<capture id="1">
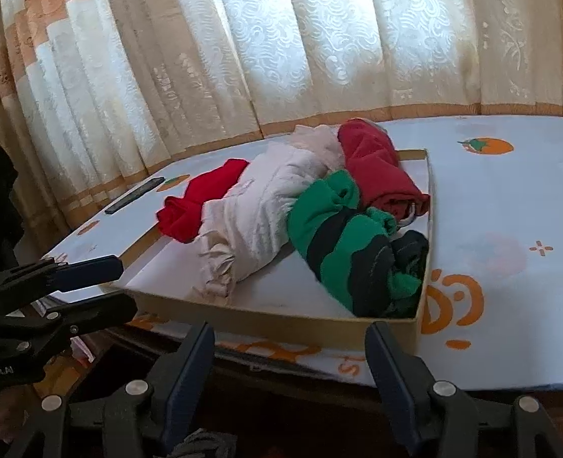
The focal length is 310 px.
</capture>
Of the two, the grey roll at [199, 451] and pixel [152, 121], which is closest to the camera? The grey roll at [199, 451]
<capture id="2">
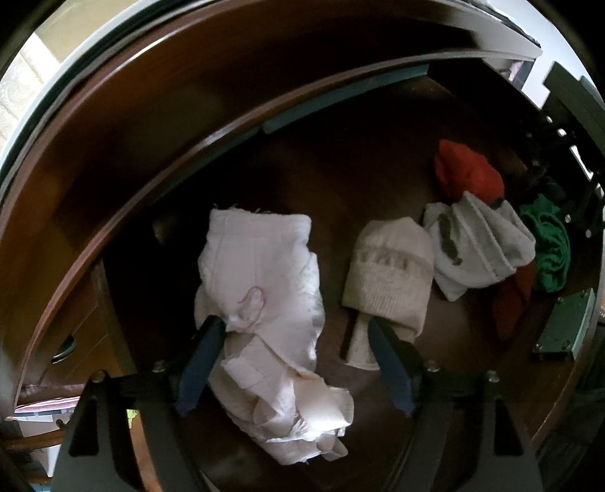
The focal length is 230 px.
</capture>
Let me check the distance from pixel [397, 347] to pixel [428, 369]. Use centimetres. 2.3 cm
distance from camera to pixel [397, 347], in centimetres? 9.0 cm
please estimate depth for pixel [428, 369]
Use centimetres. 6.7 cm
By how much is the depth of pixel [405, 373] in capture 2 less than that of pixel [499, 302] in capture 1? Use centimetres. 8.7 cm
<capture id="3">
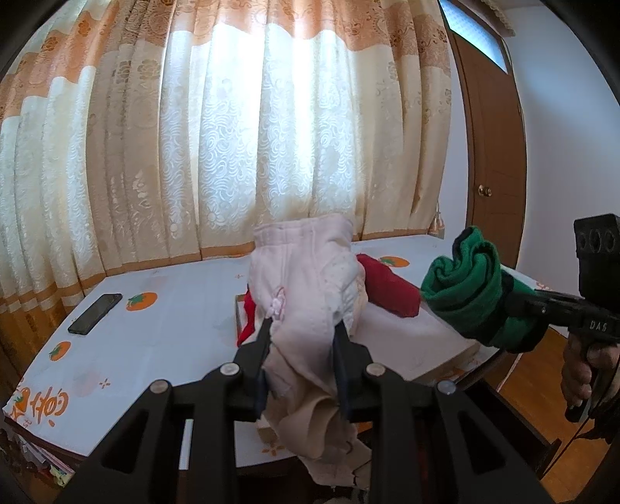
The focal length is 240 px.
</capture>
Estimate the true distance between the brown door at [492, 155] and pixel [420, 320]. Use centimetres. 117.9 cm
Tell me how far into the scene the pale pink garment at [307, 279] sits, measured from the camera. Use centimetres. 12.0 cm
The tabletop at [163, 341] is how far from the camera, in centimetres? 29.9 cm
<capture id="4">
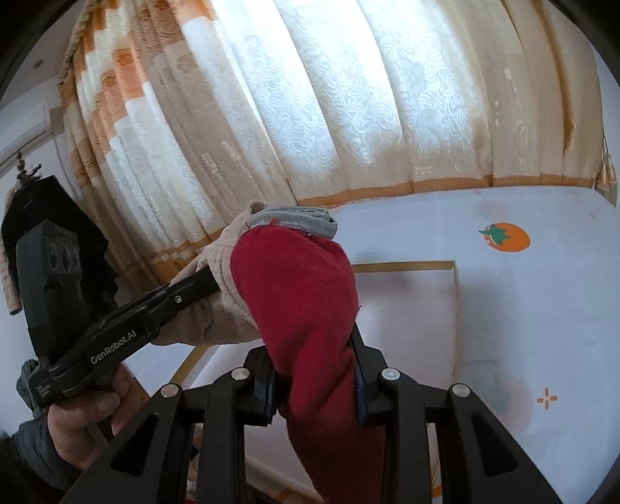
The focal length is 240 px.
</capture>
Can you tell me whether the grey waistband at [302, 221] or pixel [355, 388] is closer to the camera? Pixel [355, 388]
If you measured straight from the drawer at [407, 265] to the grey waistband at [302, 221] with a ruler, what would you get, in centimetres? 20.3 cm
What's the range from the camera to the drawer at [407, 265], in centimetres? 27.3 cm
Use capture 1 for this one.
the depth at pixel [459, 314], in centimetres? 16.4 cm
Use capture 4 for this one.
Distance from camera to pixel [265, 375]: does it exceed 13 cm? Nope
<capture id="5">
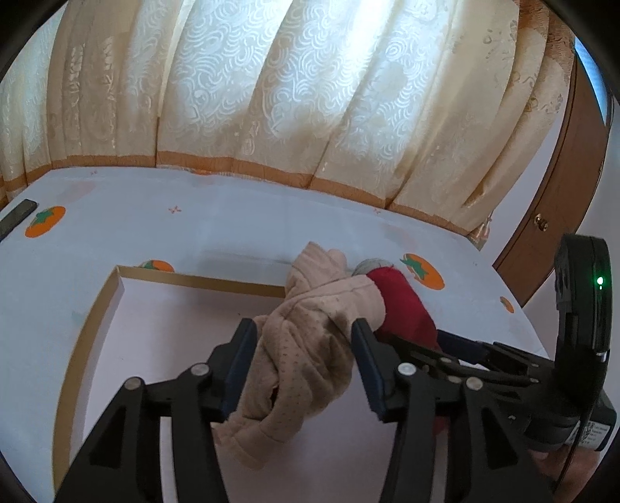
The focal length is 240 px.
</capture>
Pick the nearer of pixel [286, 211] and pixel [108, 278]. Pixel [108, 278]
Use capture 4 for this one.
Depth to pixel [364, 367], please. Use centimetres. 7.9 cm
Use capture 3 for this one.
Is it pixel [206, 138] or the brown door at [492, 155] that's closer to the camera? Pixel [206, 138]
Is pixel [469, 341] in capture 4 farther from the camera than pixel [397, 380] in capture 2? Yep
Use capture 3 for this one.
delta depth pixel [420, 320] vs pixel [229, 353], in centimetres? 4.8 cm
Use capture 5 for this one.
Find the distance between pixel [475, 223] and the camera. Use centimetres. 53.8 cm
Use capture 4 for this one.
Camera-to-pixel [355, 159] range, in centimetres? 48.9 cm
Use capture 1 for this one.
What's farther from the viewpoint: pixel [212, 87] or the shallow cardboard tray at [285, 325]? Pixel [212, 87]
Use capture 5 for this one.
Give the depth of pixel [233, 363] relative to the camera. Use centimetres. 7.8 cm
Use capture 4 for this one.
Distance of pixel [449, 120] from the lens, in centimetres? 33.7 cm
